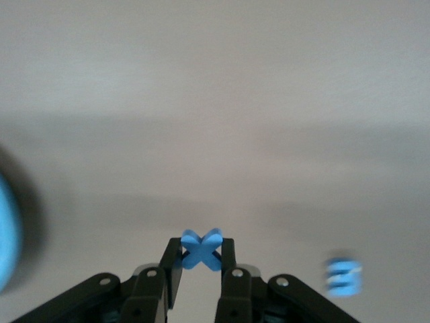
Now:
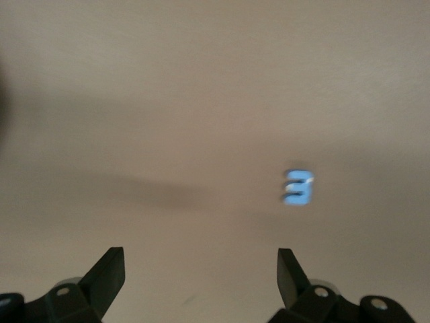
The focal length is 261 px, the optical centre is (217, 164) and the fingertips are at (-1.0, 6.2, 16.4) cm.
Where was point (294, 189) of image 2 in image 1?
[339, 280]
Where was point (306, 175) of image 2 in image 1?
[352, 265]
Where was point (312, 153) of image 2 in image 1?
[355, 241]
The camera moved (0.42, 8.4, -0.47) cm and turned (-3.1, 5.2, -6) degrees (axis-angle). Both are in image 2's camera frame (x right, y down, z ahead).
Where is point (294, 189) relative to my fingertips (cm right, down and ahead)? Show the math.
Match in image 1: (339, 280)
Lens distortion: small
Without the rotation = (339, 280) rotated by (3.1, -5.2, 6) degrees = (298, 270)
Shift in y = 270 − 189 = 81 px
Pixels from centre = 270 − 164 = 106 px
Depth = (focal length × move down − pixels from centre × move ahead) ÷ shift = (261 × 8.4 − 106 × (-0.47)) ÷ 81 = (2192.4 − (-49.82)) ÷ 81 = 2242.22 ÷ 81 = 27.7 cm
Right of the camera = (x − centre x) × depth ÷ focal length = (294 − 217) × 27.7 ÷ 261 = 8.2 cm
Down from the camera = (y − centre y) × depth ÷ focal length = (189 − 164) × 27.7 ÷ 261 = 2.7 cm
From the fingertips = (right, down, depth) − fingertips = (8.2, 2.7, 27.7) − (-1.0, 6.2, 16.4) = (9.2, -3.5, 11.3) cm
Would the fingertips close on that exact spot? no
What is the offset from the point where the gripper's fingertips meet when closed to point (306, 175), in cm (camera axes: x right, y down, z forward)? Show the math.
Match in image 1: (352, 265)
Lens distortion: small
Without the rotation = (352, 265) rotated by (3.1, -5.2, 6) degrees = (311, 257)
Shift in y = 257 − 175 = 82 px
Pixels from centre = 257 − 164 = 93 px
Depth = (focal length × move down − pixels from centre × move ahead) ÷ shift = (261 × 8.4 − 93 × (-0.47)) ÷ 82 = (2192.4 − (-43.71)) ÷ 82 = 2236.11 ÷ 82 = 27.3 cm
Right of the camera = (x − centre x) × depth ÷ focal length = (306 − 217) × 27.3 ÷ 261 = 9.3 cm
Down from the camera = (y − centre y) × depth ÷ focal length = (175 − 164) × 27.3 ÷ 261 = 1.2 cm
From the fingertips = (right, down, depth) − fingertips = (9.3, 1.2, 27.3) − (-1.0, 6.2, 16.4) = (10.3, -5.0, 10.9) cm
Would the fingertips close on that exact spot? no
